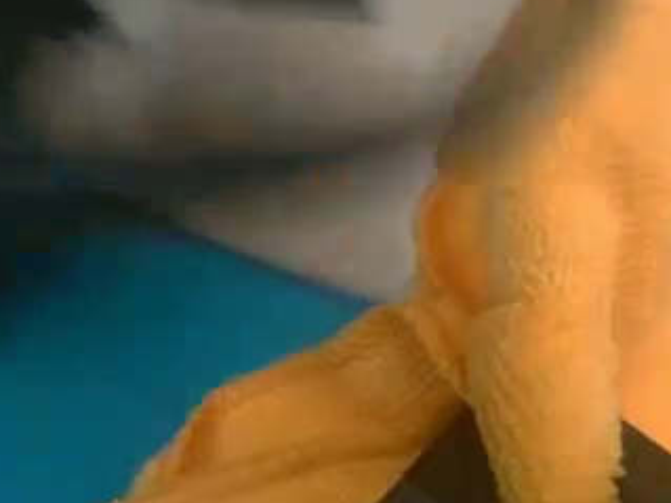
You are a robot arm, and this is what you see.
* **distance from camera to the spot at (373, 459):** 0.11 m
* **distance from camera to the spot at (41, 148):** 0.20 m
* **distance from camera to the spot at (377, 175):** 0.20 m
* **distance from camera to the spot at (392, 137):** 0.21 m
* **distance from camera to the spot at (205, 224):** 0.19 m
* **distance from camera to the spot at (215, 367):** 0.18 m
